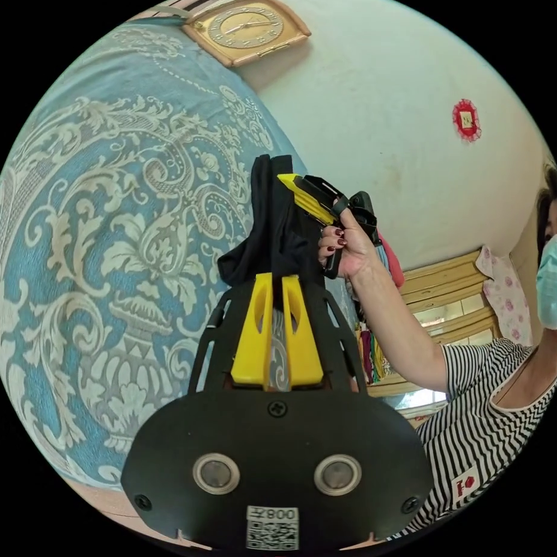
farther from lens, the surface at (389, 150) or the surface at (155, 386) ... the surface at (389, 150)
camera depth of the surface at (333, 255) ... 25.4 cm
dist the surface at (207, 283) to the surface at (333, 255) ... 18.8 cm
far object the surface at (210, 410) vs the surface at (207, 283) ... the surface at (207, 283)
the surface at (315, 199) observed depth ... 23.5 cm
